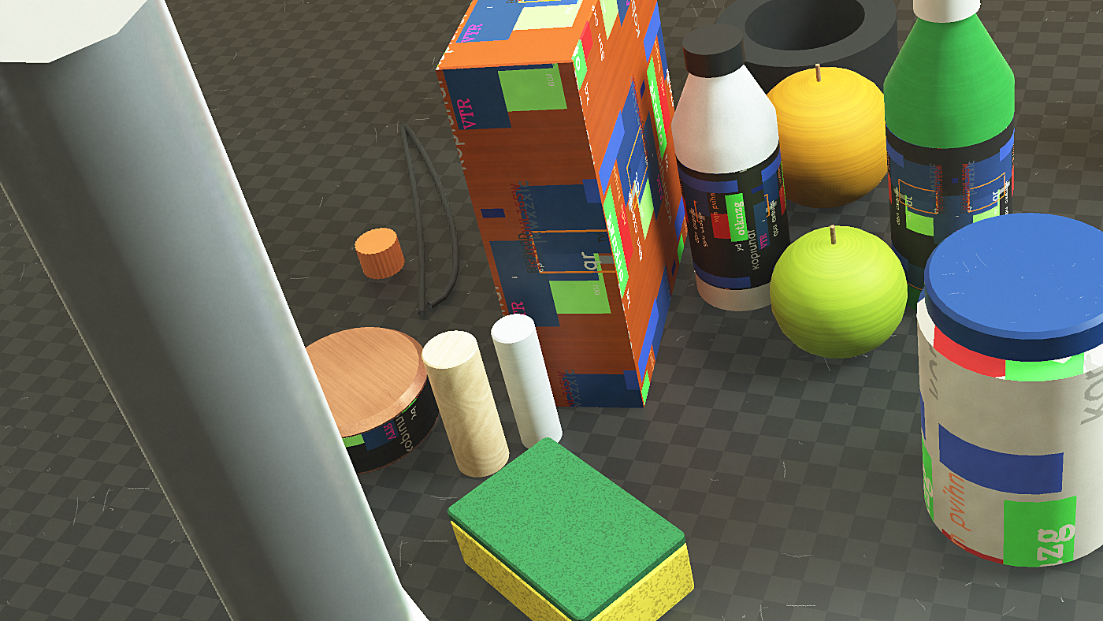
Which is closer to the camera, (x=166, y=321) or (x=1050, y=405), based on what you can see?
(x=166, y=321)

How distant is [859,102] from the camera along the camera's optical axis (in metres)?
0.788

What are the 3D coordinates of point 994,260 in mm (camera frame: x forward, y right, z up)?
(566, 175, 20)

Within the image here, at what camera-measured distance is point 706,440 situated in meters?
0.707

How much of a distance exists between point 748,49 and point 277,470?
0.606 meters

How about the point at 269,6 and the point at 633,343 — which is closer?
the point at 633,343

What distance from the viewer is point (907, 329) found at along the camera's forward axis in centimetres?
74.2

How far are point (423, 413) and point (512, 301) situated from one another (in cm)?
8.0

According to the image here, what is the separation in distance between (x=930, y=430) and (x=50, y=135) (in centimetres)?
41.1

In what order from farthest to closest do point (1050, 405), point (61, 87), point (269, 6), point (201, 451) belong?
point (269, 6), point (1050, 405), point (201, 451), point (61, 87)

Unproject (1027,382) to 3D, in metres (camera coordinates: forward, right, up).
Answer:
(0.540, 0.180, -0.027)

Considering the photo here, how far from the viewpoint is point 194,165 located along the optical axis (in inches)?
12.39

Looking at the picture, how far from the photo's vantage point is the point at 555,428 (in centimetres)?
71.9

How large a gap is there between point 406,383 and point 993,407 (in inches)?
11.90

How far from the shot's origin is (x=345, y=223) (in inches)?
36.24

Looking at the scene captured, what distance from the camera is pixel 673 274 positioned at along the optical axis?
0.803 metres

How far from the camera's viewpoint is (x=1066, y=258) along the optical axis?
558 mm
